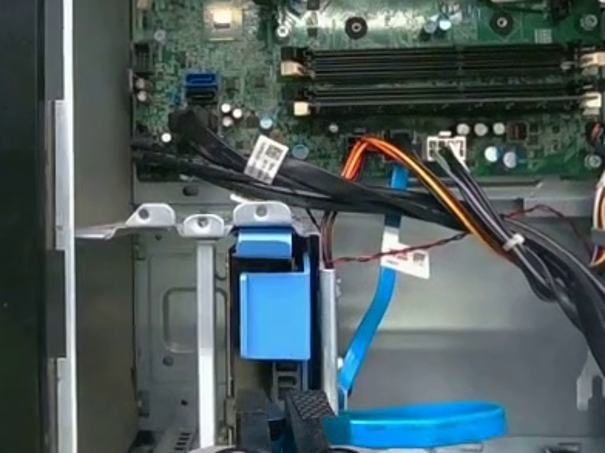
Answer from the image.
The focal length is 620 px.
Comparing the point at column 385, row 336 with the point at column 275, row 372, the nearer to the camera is the point at column 275, row 372.
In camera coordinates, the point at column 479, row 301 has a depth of thirty-five centimetres.
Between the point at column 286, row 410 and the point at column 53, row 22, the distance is thirteen centimetres.
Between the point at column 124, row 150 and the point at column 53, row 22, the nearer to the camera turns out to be the point at column 53, row 22.
